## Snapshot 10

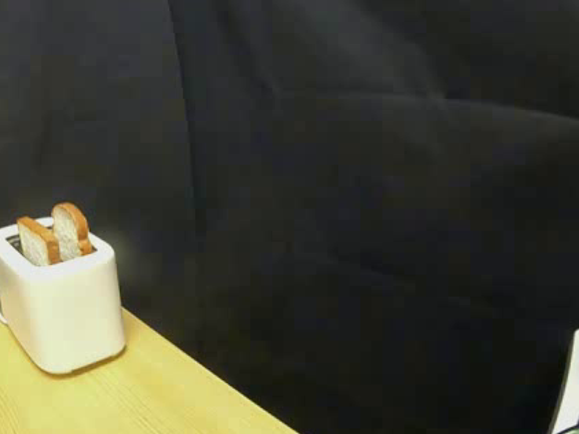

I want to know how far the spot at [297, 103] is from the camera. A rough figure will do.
80 cm.

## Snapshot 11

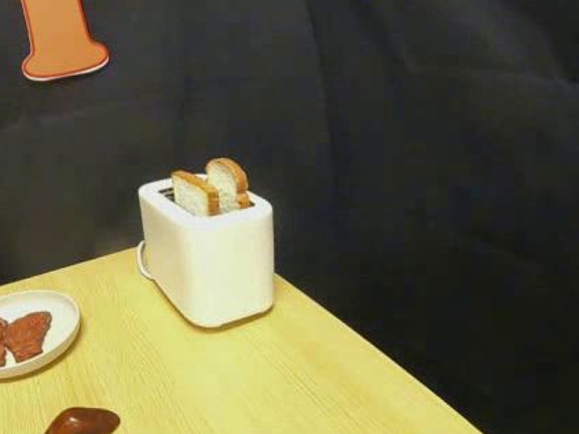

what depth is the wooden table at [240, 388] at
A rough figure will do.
45 cm.

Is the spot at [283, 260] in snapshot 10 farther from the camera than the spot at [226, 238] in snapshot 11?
Yes.

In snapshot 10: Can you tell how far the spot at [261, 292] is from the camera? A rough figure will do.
95 cm.

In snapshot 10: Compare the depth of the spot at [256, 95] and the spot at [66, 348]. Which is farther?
The spot at [256, 95].

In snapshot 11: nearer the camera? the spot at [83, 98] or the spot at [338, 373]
The spot at [338, 373].

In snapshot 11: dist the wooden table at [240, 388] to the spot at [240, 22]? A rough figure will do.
80 cm.

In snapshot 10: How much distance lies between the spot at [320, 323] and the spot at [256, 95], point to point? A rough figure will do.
52 cm.

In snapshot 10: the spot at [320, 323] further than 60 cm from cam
Yes.

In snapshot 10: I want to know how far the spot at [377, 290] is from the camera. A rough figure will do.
80 cm.

